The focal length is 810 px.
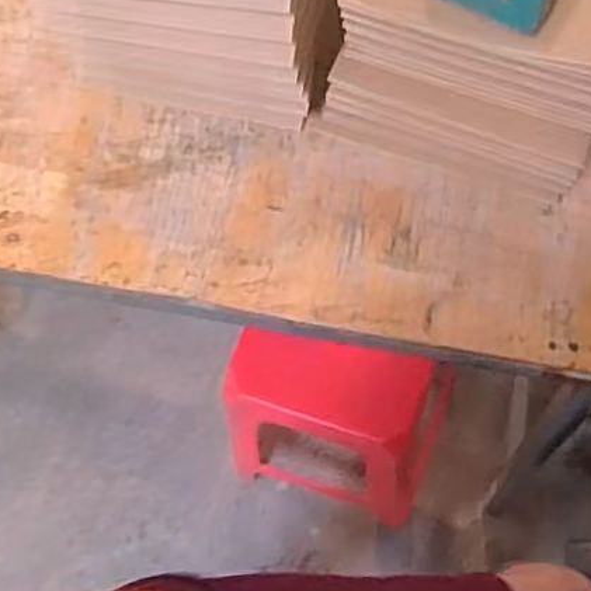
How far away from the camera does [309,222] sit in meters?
0.789

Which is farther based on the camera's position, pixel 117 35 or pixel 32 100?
pixel 32 100

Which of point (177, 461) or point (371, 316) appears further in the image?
point (177, 461)

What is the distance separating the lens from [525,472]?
4.247 ft

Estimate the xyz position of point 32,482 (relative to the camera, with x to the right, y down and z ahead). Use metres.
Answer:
(-0.460, 0.330, 1.503)

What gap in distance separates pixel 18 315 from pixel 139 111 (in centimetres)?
86.6

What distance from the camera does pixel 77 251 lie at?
792 millimetres

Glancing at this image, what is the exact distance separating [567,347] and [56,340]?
1.099 m

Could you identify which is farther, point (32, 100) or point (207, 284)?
point (32, 100)

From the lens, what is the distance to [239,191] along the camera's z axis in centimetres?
80.8

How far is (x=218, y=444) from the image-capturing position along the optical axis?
147.7 centimetres

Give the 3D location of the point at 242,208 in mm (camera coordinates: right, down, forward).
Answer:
(-50, -85, 799)

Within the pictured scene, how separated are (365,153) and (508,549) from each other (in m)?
0.825

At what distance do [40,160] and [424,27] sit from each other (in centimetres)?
41.6

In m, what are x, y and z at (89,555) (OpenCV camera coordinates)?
(-0.350, 0.445, 1.450)

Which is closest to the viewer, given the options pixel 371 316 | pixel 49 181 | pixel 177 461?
pixel 371 316

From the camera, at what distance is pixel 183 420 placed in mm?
1487

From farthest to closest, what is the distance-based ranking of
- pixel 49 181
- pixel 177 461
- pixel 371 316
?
1. pixel 177 461
2. pixel 49 181
3. pixel 371 316

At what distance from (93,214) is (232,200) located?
135mm

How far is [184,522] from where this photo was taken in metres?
1.460

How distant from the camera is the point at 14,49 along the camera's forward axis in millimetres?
899

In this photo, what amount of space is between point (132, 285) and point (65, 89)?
0.243 meters

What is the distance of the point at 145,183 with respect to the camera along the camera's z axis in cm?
81.7
